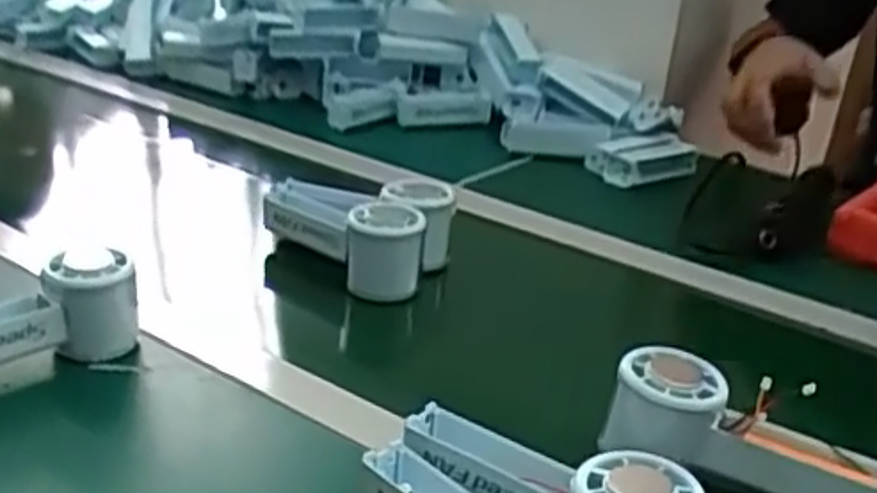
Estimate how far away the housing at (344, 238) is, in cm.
78.0
